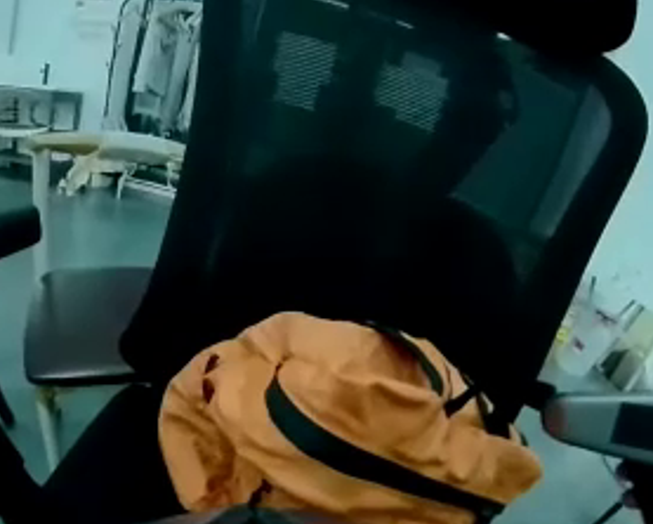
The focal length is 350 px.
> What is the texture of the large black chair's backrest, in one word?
Mesh
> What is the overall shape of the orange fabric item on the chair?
A rounded, crumpled bundle
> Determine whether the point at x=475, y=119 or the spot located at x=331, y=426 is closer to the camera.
The spot located at x=331, y=426.
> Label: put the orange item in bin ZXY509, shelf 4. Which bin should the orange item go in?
The orange item should go in bin ZXY509.
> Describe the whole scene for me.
A black office chair with a tall backrest fills most of the view, and an orange fabric item with dark straps rests on it. Behind it to the left are another chair with a dark seat, a table and some clothes hanging on a rack. The room has pale walls, and some assorted items are gathered on the right.
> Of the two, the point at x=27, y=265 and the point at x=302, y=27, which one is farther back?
The point at x=27, y=265.
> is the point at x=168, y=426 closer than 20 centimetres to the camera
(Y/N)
N.
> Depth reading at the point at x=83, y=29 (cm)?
216.9 centimetres.
